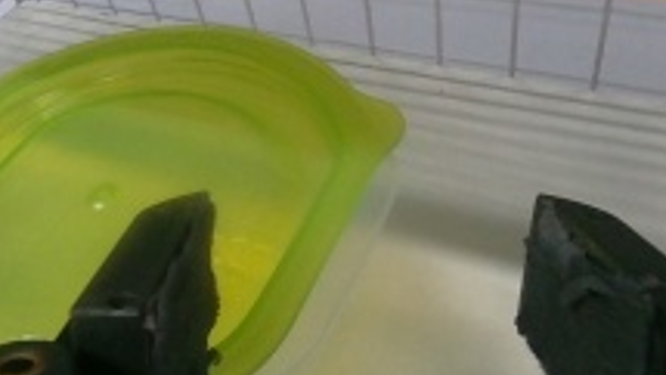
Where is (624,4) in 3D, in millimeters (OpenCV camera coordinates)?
(109, -68, 259)

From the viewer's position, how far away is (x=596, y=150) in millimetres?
201

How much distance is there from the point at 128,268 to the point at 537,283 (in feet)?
0.191

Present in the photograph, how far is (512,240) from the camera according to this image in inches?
7.21

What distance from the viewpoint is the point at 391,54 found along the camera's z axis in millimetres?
249

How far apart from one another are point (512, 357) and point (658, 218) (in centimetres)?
5.8

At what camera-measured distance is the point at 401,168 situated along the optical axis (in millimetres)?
208

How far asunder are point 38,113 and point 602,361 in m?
0.143

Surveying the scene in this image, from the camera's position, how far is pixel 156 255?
0.265 ft

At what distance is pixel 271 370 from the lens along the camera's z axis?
16.7 centimetres

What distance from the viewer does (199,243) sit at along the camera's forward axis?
0.092m

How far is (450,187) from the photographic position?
200 mm

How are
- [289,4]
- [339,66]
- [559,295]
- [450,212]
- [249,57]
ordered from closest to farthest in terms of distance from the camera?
[559,295] < [249,57] < [450,212] < [339,66] < [289,4]

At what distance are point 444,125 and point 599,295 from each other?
14.2cm

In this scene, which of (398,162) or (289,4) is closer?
(398,162)

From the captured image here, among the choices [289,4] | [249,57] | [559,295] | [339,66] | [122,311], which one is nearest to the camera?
[122,311]

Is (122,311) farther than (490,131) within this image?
No

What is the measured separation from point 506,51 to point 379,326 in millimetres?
120

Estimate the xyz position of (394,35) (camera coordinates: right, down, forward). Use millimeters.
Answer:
(23, -57, 258)

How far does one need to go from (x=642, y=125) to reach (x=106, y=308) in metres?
0.182

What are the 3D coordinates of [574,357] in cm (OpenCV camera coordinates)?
(3.1, 2.2, 8.7)

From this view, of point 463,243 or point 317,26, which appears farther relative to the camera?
point 317,26

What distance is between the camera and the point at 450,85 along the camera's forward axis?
232mm
